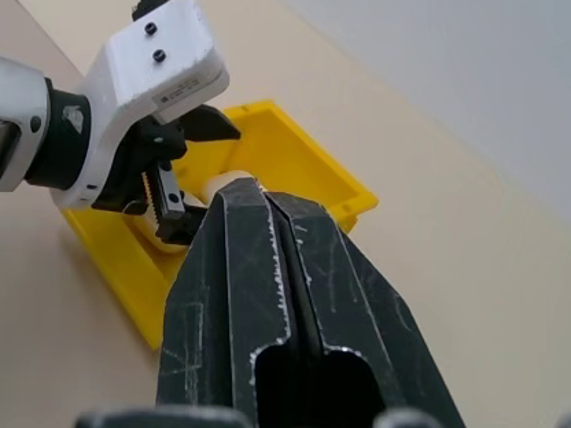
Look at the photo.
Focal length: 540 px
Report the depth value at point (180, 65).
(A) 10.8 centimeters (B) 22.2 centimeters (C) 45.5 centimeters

B

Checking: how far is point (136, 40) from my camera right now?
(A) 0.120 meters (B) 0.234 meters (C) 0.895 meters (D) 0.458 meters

B

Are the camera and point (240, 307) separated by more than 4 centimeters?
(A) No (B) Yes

B

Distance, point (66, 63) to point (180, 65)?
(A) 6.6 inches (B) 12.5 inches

B

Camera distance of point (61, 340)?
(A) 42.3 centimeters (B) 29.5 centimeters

B

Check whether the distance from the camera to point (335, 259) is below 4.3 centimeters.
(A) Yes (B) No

B

